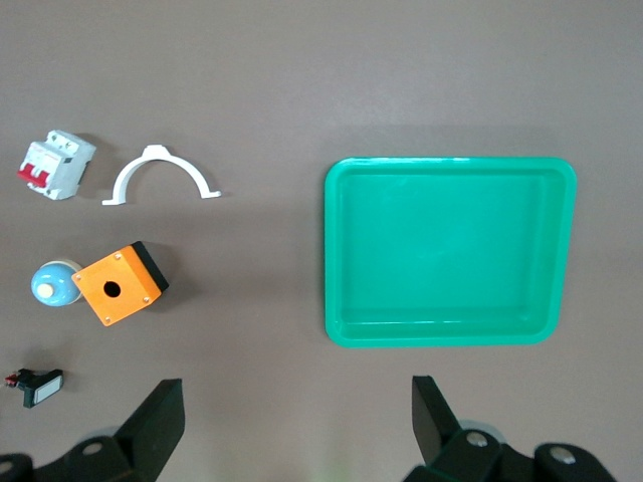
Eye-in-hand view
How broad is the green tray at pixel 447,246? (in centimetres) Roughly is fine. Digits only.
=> 33
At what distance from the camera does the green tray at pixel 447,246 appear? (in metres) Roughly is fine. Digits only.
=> 0.55
